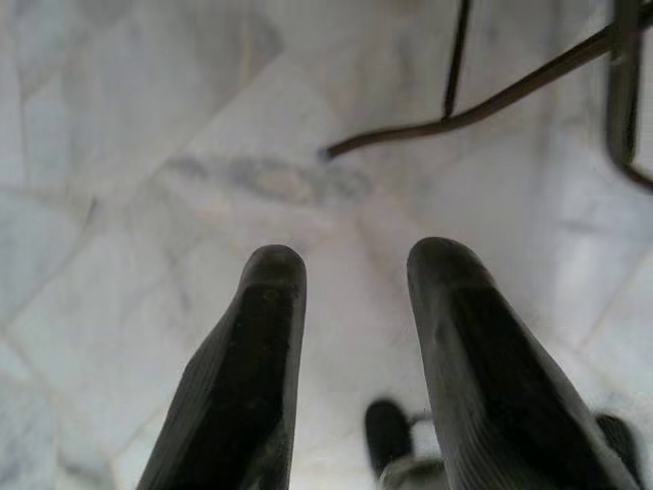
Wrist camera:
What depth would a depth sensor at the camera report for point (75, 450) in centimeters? 68.2
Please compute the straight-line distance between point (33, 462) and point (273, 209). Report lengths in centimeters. 58.0
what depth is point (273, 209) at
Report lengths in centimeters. 73.6
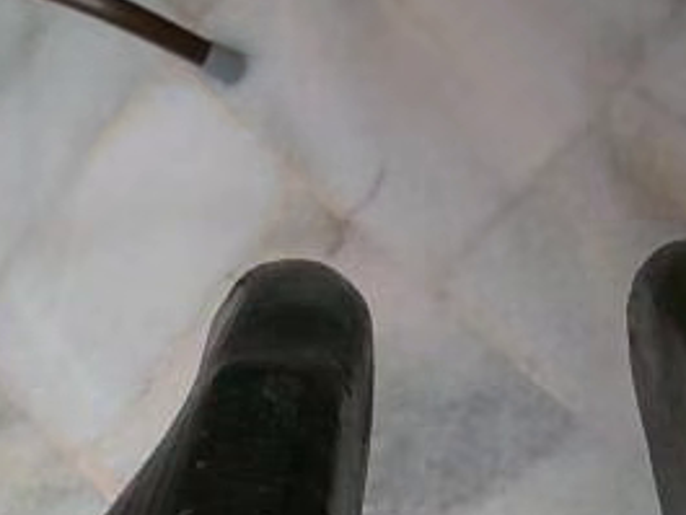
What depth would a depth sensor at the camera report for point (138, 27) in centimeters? 74.7
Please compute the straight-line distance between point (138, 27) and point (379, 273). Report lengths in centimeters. 24.2
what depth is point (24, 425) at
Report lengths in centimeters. 76.7
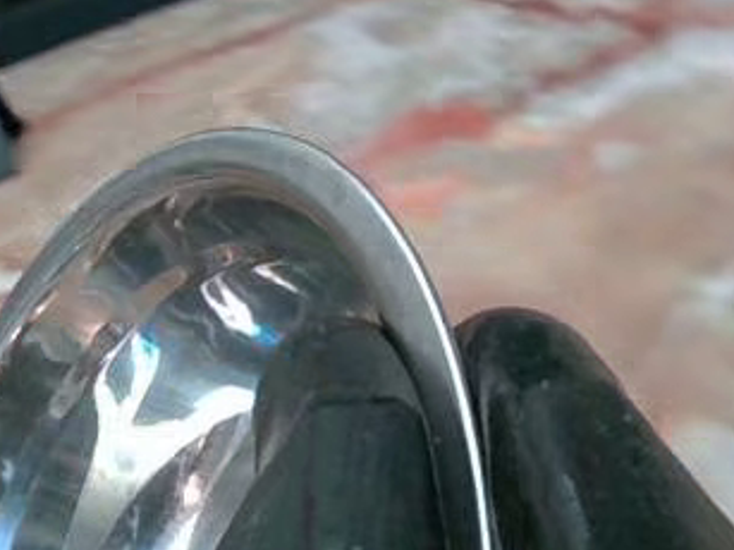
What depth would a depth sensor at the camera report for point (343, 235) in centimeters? 10.2
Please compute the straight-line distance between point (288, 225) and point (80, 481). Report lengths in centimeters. 7.6
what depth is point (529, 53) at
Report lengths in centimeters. 50.3
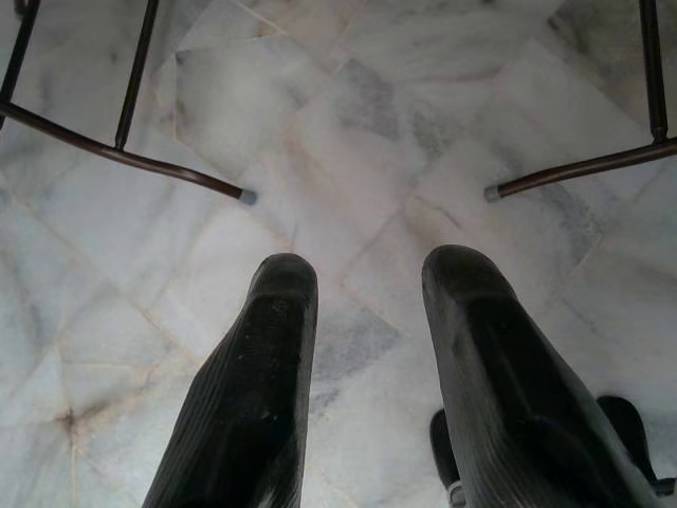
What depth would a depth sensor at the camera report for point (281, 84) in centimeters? 86.2
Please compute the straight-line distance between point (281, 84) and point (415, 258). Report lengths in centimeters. 45.1
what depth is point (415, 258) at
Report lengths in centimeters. 72.1
